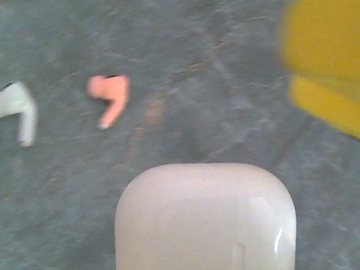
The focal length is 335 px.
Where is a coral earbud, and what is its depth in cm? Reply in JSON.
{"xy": [110, 97], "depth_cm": 19.3}
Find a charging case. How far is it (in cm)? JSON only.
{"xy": [205, 243], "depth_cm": 7.1}
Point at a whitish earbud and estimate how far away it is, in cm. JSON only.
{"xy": [12, 112], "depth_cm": 17.1}
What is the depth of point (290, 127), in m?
0.251
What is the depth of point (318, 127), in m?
0.263
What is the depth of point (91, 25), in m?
0.202
